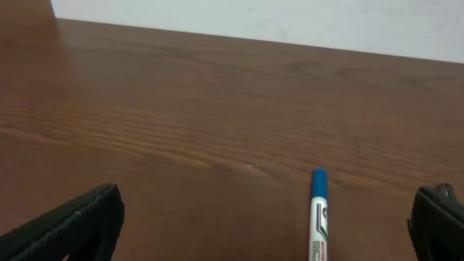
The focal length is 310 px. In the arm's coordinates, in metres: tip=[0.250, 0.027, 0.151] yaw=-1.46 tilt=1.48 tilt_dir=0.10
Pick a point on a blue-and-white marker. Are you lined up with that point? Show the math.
Blue-and-white marker: at (317, 235)
Where the gripper would land if lowered vertically: below the picture
Gap right in the picture ≈ 0.053 m
Gap up in the picture ≈ 0.090 m
Picture right, in the arm's axes = (cos(yaw), sin(yaw)) = (cos(-1.46), sin(-1.46)) = (0.111, -0.994)
Picture up, in the arm's axes = (-sin(yaw), cos(yaw)) = (0.994, 0.111)
Move = gap right × picture right + gap up × picture up = 0.053 × (0.111, -0.994) + 0.090 × (0.994, 0.111) = (0.095, -0.043) m
Target = tip + move = (0.250, 0.027) + (0.095, -0.043) = (0.345, -0.016) m
Length of the move = √(0.095² + (-0.043)²) = 0.104 m
Lined up (within 0.02 m)? 0.104 ≥ 0.02, so no
